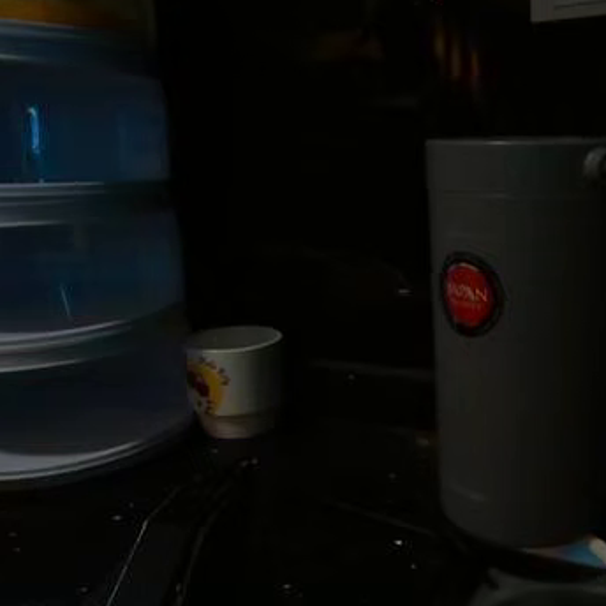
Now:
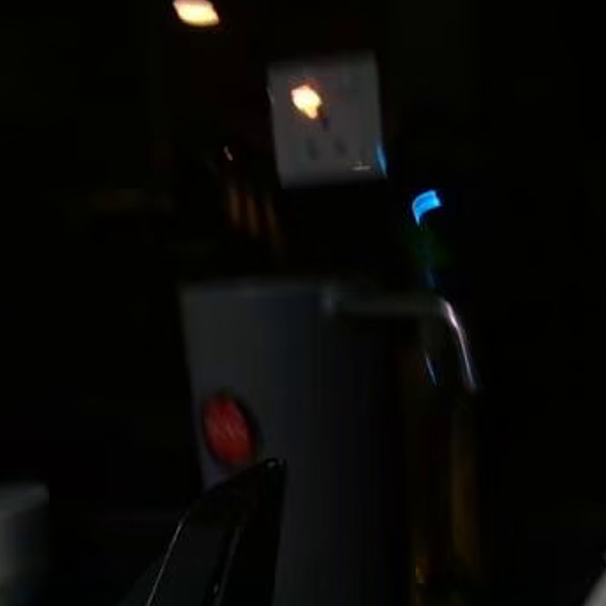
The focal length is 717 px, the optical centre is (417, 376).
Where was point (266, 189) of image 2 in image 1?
[516, 29]
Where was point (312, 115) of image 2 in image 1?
out of view
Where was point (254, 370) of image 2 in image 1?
[499, 232]
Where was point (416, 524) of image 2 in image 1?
out of view
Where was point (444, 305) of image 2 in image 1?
out of view
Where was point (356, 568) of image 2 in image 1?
[581, 446]
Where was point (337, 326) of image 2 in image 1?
[594, 189]
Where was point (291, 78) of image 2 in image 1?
out of view
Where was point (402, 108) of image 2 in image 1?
out of view
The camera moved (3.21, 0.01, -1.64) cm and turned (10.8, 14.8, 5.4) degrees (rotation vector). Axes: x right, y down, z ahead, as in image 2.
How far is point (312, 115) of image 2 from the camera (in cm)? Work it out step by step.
Match in image 1: out of view, so can't triangulate
Depth: about 52.5 cm
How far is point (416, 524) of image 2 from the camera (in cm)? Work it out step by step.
Match in image 1: out of view, so can't triangulate
Depth: about 48.1 cm
